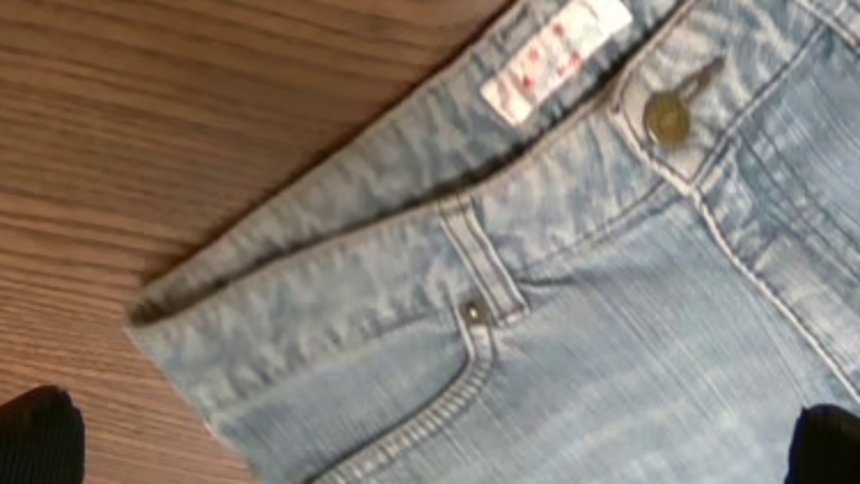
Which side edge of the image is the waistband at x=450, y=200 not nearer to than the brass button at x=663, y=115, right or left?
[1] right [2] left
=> [1] right
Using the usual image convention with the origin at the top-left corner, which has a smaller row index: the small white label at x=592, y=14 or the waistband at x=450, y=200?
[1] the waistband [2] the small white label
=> [2] the small white label
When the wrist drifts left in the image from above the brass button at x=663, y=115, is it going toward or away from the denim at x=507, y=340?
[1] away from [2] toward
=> [2] toward
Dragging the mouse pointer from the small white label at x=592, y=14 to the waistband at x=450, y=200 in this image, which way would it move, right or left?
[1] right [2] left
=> [2] left
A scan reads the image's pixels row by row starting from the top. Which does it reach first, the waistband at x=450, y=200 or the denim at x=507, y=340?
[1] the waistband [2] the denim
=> [1] the waistband
